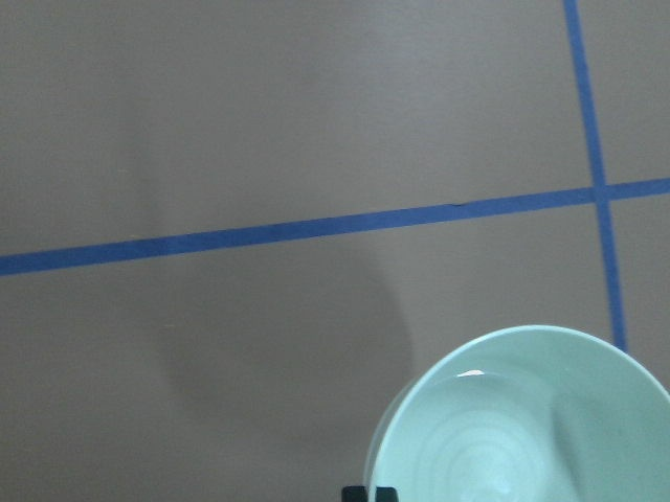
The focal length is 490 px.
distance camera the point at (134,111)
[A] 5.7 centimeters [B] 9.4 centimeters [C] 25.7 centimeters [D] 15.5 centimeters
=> C
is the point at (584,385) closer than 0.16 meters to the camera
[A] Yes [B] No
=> B
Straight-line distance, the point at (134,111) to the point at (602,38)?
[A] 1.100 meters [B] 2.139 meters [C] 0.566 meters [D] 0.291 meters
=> D
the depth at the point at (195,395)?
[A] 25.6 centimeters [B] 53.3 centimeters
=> A
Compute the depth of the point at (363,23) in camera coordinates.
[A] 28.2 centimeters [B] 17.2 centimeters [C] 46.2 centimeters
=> A
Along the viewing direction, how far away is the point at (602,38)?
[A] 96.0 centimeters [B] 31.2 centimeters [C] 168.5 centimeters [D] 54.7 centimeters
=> B
